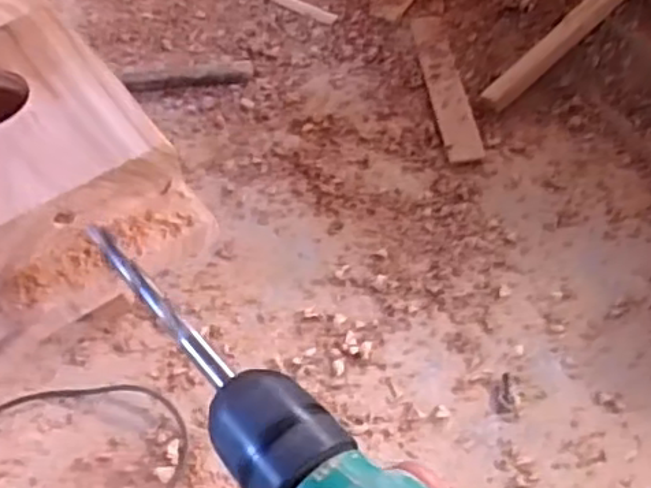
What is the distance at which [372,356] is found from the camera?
1060 mm

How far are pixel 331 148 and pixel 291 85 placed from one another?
0.506 ft

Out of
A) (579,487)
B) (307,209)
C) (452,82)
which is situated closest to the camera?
(579,487)

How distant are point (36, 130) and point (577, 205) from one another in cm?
94.8

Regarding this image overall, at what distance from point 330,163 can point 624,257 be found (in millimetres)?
459

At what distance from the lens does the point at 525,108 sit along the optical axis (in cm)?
132.3

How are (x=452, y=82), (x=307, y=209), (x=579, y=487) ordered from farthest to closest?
(x=452, y=82) > (x=307, y=209) > (x=579, y=487)

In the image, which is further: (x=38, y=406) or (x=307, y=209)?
(x=307, y=209)

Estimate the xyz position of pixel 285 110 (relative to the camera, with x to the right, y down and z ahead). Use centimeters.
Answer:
(-6.6, -21.9, 132.3)

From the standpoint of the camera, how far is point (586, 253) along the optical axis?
1.134 m

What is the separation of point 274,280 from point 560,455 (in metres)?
0.443

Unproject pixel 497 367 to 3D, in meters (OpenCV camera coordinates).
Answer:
(0.222, 0.159, 1.033)

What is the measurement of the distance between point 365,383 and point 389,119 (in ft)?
1.537

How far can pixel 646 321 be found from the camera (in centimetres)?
105.9

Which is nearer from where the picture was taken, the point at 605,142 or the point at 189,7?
the point at 605,142

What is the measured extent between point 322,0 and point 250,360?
0.737 meters

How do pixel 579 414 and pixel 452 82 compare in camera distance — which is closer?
pixel 579 414

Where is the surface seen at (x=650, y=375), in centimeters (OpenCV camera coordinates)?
(41.7, 16.9, 101.8)

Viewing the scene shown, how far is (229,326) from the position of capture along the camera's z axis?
3.625 ft

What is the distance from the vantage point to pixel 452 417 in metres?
0.997

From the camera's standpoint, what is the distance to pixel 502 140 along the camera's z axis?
1.266 metres

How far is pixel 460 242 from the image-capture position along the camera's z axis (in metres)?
1.142

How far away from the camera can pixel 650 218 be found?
1.162 m
